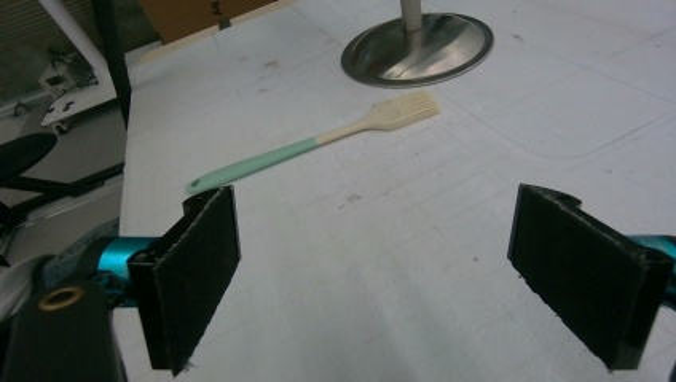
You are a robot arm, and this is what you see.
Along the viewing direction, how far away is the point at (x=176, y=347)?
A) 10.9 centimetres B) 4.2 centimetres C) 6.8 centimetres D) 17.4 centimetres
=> C
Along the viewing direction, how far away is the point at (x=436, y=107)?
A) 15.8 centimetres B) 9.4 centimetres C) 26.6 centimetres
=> C
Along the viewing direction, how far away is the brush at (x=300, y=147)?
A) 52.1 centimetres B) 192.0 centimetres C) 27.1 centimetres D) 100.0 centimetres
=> C
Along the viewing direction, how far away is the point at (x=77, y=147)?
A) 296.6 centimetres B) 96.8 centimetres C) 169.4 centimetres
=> C
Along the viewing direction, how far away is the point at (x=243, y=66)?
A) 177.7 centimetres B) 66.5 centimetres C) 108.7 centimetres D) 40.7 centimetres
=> D
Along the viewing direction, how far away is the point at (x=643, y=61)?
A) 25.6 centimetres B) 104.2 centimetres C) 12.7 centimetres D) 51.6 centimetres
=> A
